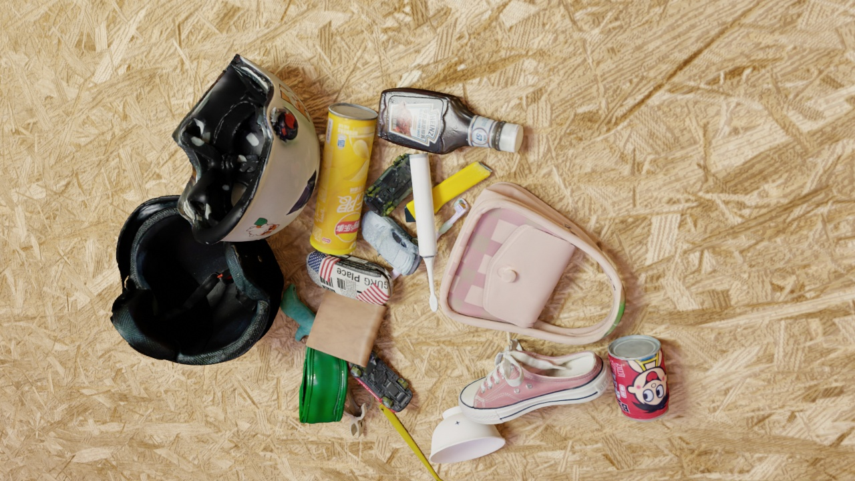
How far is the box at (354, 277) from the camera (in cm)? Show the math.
Edge pixels: (306, 263), (392, 288)
Actual size ≈ 14.2 cm
Size in the image = √((392 − 306)² + (288 − 263)²) = 90 px
Focal length ≈ 610 px
Depth = focal length × actual size / size in the image = 610 × 14.2 / 90 = 96.2 cm
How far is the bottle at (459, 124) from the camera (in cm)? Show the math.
Edge pixels: (378, 111), (523, 137)
Actual size ≈ 19.4 cm
Size in the image = √((523 − 378)² + (137 − 111)²) = 147 px
Depth = focal length × actual size / size in the image = 610 × 19.4 / 147 = 80.5 cm
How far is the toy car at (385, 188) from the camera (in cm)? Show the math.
Edge pixels: (410, 154), (364, 201)
Actual size ≈ 9.4 cm
Size in the image = √((410 − 364)² + (201 − 154)²) = 66 px
Depth = focal length × actual size / size in the image = 610 × 9.4 / 66 = 86.9 cm
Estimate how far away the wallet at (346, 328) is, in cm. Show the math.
Edge pixels: (315, 316), (375, 338)
Actual size ≈ 10.3 cm
Size in the image = √((375 − 315)² + (338 − 316)²) = 64 px
Depth = focal length × actual size / size in the image = 610 × 10.3 / 64 = 98.2 cm
